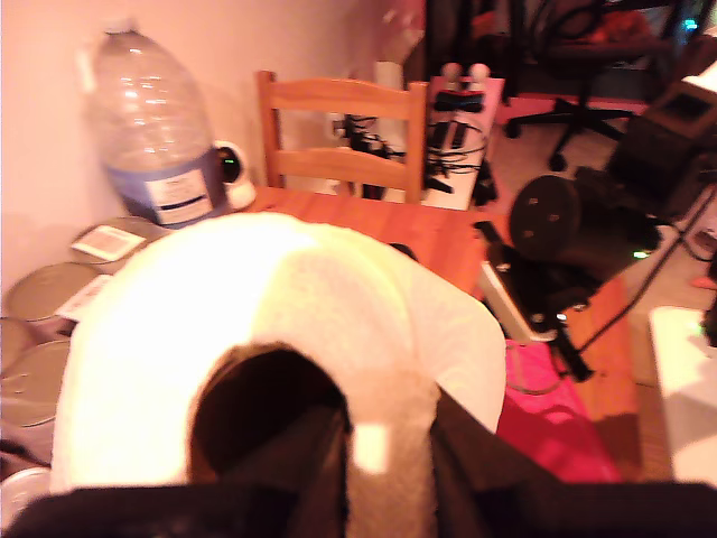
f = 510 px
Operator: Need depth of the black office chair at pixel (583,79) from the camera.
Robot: About 2.67 meters.
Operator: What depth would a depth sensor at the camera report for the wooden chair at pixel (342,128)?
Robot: About 1.65 meters.
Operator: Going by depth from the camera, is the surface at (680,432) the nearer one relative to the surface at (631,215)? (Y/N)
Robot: N.
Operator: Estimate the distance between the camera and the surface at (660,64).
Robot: About 2.90 meters.
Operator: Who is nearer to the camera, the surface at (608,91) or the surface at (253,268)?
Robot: The surface at (253,268).
